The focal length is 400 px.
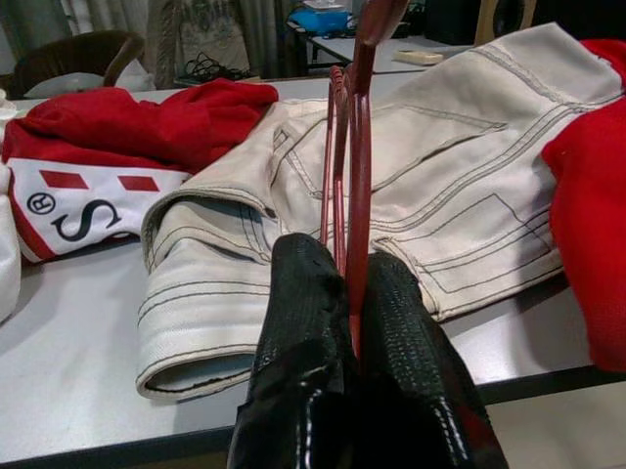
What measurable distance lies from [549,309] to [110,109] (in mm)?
301

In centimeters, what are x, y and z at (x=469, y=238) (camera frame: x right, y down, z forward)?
(9.1, 0.5, 23.2)

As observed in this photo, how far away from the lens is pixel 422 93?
37.0 centimetres

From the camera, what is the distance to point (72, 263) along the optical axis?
0.259m

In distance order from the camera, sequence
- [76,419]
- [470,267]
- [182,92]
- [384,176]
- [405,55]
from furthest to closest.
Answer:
[405,55], [182,92], [384,176], [470,267], [76,419]

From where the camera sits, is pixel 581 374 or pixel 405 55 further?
pixel 405 55

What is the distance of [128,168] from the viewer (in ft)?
0.883

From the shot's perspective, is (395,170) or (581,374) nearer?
(581,374)

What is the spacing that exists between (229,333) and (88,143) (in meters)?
0.198

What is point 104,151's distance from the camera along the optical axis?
27.6 cm

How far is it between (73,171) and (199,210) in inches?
3.79

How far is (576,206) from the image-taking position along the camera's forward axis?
191 millimetres

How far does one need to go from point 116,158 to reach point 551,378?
28.2cm

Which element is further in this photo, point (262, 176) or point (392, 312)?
point (262, 176)

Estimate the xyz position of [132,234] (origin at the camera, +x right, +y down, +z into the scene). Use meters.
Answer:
(-0.124, 0.003, 0.271)

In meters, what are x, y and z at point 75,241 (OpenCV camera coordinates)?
(-0.154, 0.008, 0.255)

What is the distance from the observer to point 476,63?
1.060 feet

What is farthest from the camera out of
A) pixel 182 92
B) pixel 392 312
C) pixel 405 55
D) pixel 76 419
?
pixel 405 55

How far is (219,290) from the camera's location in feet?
0.542

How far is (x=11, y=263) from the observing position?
219 millimetres

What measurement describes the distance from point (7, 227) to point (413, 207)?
0.791 ft

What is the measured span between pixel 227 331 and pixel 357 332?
0.092 metres

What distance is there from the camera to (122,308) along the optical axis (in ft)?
0.721
